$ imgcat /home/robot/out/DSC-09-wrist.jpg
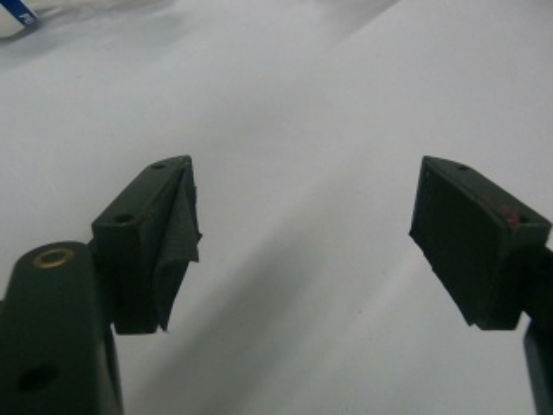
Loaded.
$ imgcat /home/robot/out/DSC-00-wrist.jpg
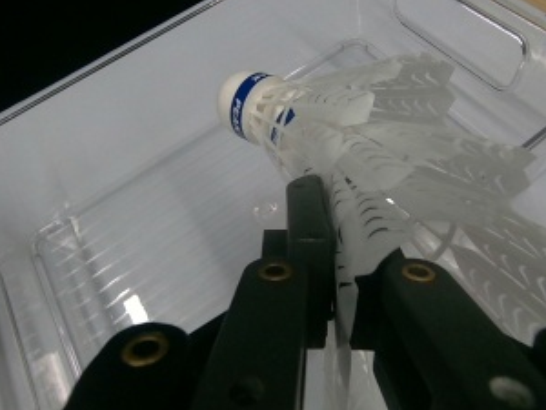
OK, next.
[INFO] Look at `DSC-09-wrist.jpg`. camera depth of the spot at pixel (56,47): 160mm.
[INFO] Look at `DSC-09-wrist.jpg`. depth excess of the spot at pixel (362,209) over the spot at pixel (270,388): 29mm.
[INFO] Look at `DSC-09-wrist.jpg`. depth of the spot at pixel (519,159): 184mm.
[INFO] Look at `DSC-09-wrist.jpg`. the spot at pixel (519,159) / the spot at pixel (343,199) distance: 99mm.
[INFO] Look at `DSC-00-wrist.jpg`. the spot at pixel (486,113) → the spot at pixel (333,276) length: 200mm.
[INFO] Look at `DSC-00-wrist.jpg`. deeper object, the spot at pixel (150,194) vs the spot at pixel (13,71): The spot at pixel (13,71).
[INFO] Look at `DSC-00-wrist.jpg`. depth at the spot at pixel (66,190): 262mm.
